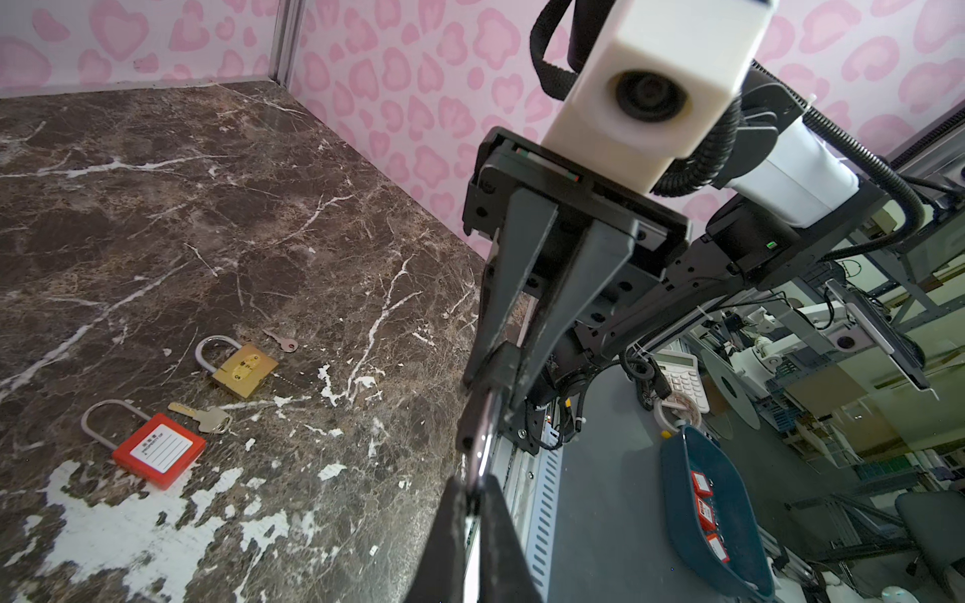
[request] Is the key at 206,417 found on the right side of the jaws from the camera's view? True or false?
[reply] False
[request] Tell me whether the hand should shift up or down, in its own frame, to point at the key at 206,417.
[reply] Down
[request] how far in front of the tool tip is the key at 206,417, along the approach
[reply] 7.2 inches
